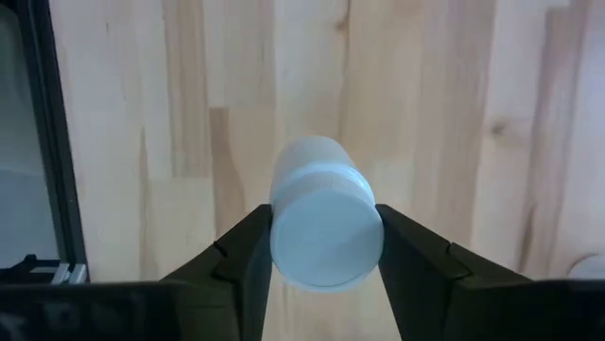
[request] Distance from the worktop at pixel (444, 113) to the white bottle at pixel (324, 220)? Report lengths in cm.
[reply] I'd say 14.4 centimeters.
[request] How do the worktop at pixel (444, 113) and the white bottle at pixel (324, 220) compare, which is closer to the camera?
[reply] The closer one is the white bottle.
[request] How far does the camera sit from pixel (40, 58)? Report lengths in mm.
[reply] I'd estimate 194 millimeters.
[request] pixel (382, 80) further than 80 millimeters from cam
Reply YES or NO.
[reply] YES
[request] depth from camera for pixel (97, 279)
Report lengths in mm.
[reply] 224 millimeters, roughly.
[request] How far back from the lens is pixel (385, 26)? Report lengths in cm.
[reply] Around 18.6 centimeters.
